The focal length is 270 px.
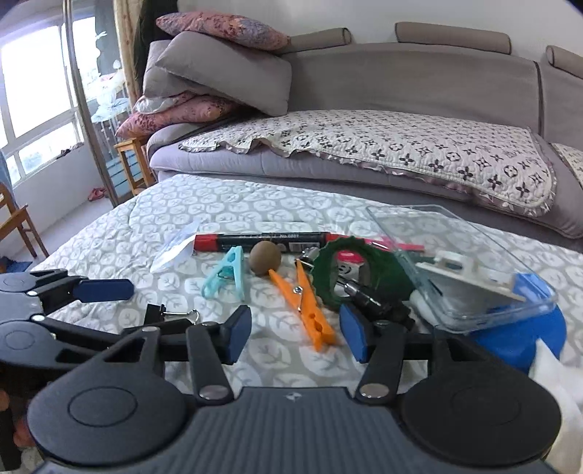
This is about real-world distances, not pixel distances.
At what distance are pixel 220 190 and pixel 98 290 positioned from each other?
0.708 feet

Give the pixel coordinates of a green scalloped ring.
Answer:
(350, 272)

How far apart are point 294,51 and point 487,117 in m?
1.041

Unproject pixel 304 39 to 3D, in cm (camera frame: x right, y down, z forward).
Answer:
(2.0, -113.8, 113.1)

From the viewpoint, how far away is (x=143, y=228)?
0.302 m

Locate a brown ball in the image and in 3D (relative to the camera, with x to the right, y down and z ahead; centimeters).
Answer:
(265, 263), at (-2.5, 0.8, 19.6)

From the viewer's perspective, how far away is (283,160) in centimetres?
72.3

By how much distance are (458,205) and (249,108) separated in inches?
45.58

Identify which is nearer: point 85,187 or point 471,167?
point 471,167

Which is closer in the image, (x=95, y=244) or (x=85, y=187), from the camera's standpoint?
(x=95, y=244)

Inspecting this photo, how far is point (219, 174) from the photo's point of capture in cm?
90.5

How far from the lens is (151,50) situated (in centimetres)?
96.4

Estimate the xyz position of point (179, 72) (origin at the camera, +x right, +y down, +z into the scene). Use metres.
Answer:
(-0.518, -0.773, 0.894)

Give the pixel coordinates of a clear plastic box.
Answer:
(459, 263)

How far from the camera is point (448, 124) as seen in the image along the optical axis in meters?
0.787

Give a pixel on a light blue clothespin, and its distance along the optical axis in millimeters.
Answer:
(225, 279), 199 millimeters

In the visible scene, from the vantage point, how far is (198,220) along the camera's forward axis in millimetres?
295

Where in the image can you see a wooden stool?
[144, 164]

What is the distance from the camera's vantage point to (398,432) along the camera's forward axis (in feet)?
0.141

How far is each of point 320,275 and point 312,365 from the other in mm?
54

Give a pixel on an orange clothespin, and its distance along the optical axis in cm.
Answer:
[305,305], 16.3 cm

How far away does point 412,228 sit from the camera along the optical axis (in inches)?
8.55

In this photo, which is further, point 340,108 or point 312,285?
point 340,108
